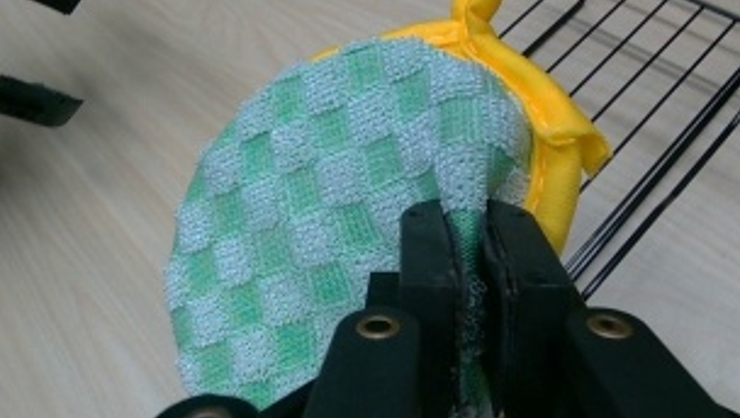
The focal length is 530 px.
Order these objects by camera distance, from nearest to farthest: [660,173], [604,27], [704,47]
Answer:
1. [660,173]
2. [704,47]
3. [604,27]

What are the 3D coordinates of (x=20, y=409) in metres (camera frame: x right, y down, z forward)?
(-0.171, 0.099, 0.275)

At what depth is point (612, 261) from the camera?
19.8cm

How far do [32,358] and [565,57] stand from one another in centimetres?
33.5

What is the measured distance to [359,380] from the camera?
0.06m

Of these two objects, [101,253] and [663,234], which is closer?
[663,234]

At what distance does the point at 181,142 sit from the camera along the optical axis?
1.122ft

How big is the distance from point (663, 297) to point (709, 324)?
0.02m

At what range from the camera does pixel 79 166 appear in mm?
352

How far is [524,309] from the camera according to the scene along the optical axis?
7.2 centimetres

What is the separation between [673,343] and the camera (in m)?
0.21

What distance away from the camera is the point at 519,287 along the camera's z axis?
0.237ft

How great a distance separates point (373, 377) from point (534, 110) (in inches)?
3.11

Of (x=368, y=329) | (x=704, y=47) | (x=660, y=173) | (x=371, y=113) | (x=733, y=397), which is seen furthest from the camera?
(x=704, y=47)

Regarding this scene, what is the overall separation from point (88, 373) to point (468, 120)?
10.18 inches

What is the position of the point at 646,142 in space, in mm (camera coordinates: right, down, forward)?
(145, -35, 265)

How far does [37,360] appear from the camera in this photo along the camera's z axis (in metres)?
0.29

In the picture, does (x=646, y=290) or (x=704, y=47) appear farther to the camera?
(x=704, y=47)

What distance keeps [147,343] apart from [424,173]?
22.7 centimetres

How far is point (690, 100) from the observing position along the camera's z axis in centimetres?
27.1

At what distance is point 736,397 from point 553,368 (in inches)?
7.21

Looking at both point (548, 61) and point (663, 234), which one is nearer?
point (663, 234)

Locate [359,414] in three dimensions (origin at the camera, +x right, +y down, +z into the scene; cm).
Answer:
(-0.1, 2.2, 5.6)
